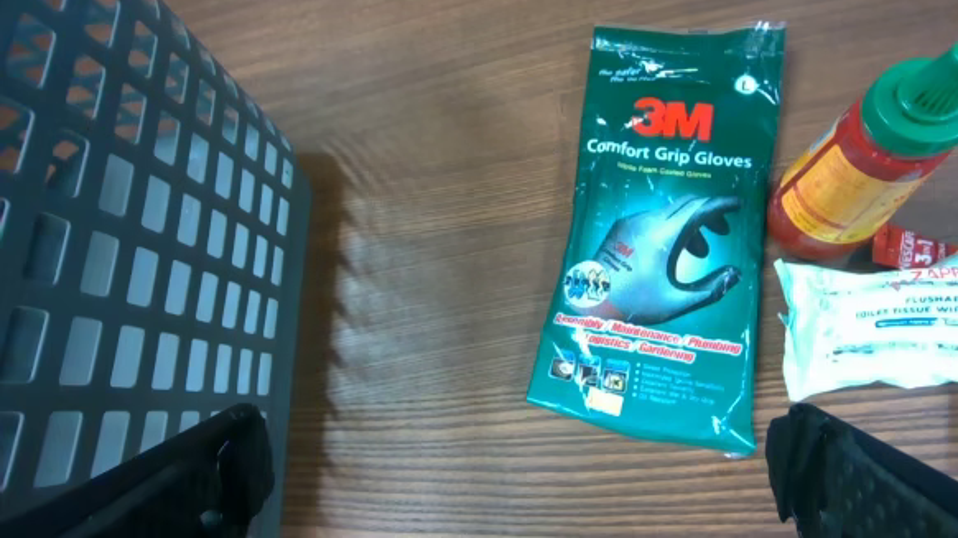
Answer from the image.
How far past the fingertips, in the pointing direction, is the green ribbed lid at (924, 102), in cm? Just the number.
14.3

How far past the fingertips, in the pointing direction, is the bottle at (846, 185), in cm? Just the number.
17.6

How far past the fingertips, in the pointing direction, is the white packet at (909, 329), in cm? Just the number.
17.4

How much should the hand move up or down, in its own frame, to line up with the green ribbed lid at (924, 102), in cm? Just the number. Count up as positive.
+3.0

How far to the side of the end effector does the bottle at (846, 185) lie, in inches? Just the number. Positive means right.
+6.2

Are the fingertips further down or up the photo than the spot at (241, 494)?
up

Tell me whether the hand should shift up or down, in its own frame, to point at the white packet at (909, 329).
down

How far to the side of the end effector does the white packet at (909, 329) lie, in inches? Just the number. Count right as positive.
+8.4

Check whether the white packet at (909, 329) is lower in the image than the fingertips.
no

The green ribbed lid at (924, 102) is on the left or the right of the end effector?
right

